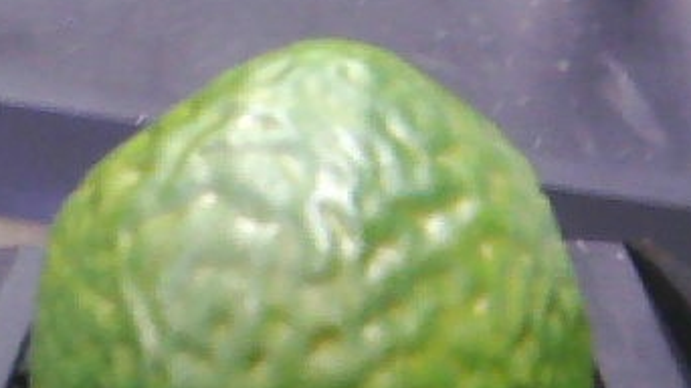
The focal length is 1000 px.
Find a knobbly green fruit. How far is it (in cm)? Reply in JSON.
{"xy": [310, 354], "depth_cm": 8.5}
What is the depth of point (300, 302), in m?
0.09
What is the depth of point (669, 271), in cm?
11.0
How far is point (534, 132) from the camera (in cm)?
69.6
